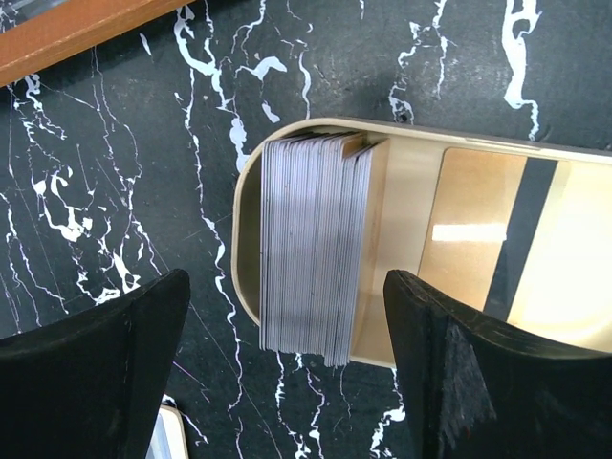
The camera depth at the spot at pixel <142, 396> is 10.2 cm.
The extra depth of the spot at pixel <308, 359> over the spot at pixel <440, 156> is 5.6 cm.
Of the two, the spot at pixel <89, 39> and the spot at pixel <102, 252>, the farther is the spot at pixel <102, 252>.
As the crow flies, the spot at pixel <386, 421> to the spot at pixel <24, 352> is 21.5 cm.
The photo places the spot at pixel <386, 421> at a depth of 23.0 cm.
